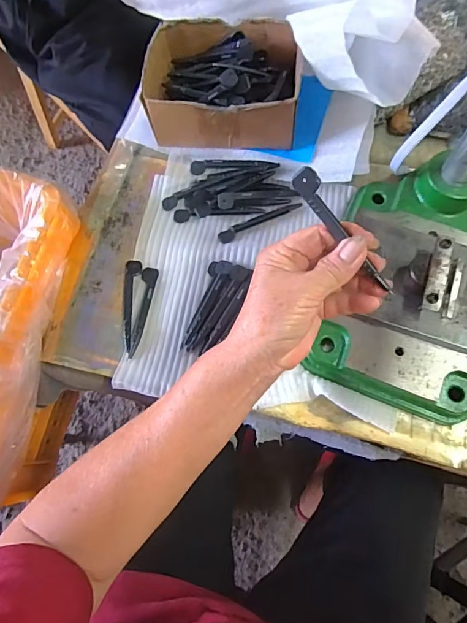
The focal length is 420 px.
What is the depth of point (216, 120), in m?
0.445
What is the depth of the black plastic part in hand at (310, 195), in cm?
28.1
